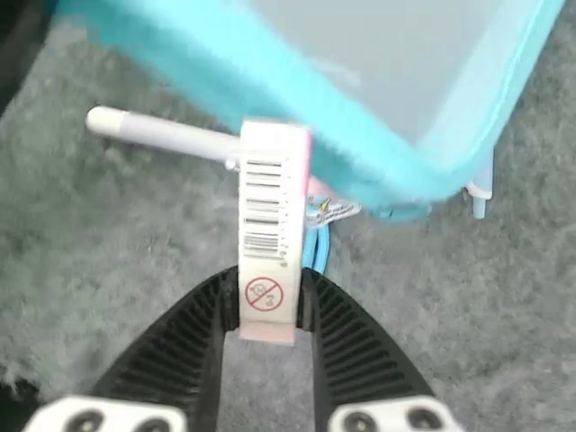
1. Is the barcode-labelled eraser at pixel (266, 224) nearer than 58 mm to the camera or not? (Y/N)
N
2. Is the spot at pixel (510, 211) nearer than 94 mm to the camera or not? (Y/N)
N
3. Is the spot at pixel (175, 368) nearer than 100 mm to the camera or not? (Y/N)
Y
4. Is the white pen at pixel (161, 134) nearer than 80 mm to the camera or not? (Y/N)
N
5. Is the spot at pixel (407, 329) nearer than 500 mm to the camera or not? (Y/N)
Y
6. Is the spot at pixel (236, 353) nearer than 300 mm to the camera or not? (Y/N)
Y
